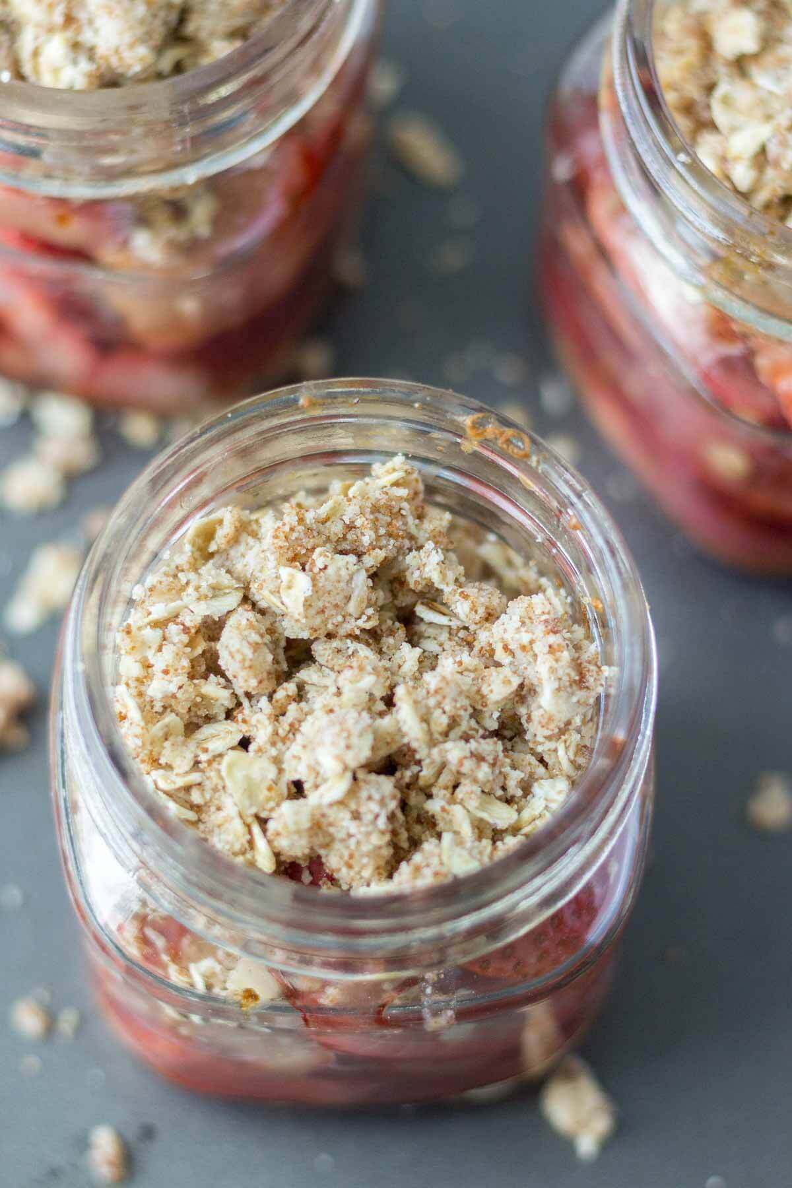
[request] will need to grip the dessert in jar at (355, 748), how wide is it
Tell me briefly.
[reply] Somewhere near 89 mm.
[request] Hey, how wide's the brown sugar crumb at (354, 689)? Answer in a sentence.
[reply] It measures about 70 mm.
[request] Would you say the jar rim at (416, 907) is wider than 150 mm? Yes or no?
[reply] no
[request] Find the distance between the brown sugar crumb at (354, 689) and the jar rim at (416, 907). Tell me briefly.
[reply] Close to 36 mm.
